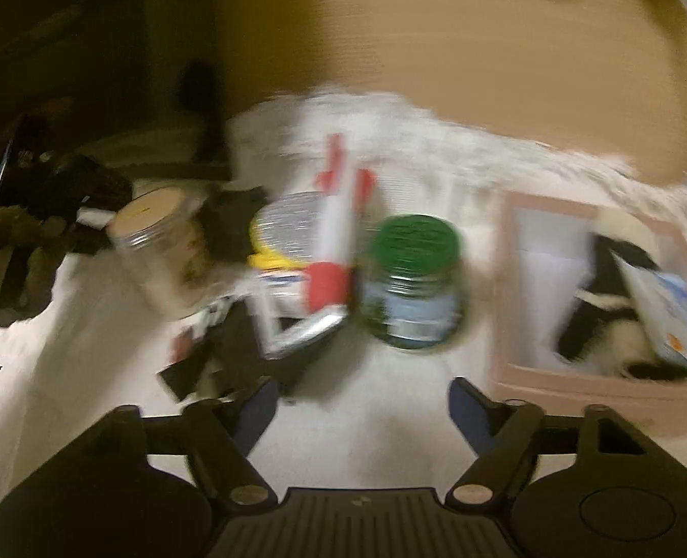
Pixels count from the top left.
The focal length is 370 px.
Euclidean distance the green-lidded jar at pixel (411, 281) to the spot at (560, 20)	11.7 inches.
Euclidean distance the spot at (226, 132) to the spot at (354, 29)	6.8 inches.
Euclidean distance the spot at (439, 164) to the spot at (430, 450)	10.2 inches.
